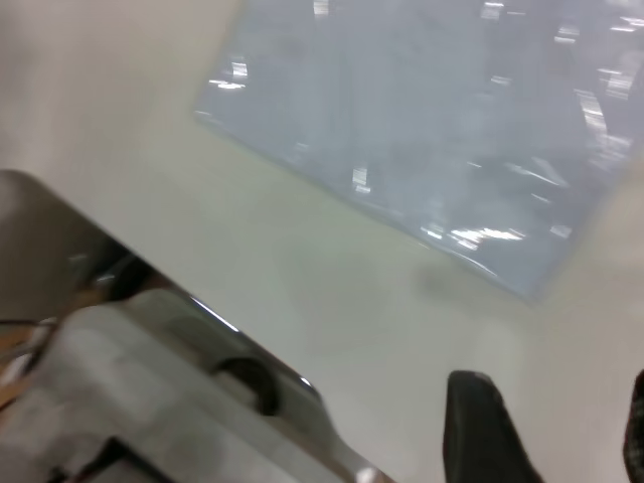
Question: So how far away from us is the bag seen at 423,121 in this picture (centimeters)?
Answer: 46.2 cm from the camera.

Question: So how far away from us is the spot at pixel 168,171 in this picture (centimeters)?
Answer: 52.3 cm from the camera.

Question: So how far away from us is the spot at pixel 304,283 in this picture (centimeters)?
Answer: 50.3 cm from the camera.

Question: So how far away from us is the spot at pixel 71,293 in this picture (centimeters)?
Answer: 132.4 cm from the camera.

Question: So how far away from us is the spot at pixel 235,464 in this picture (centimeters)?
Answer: 77.7 cm from the camera.

